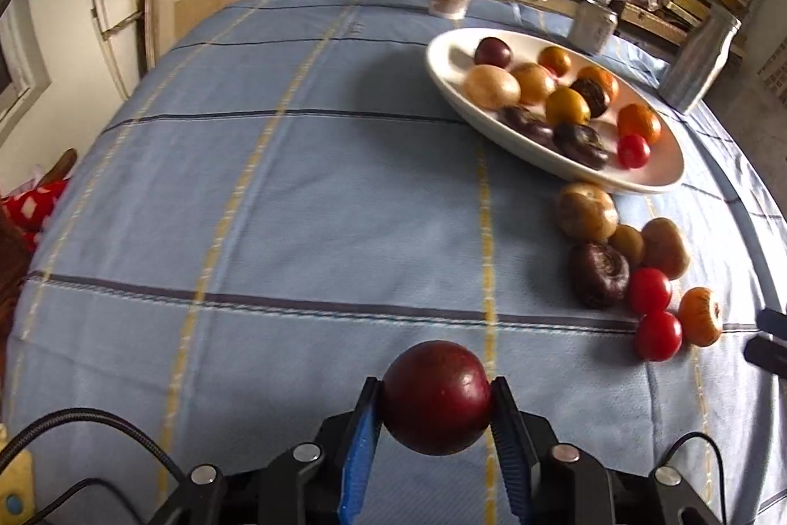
Q1. Quick one: is the dark red plum under 1.5 centimetres wide?
A1. no

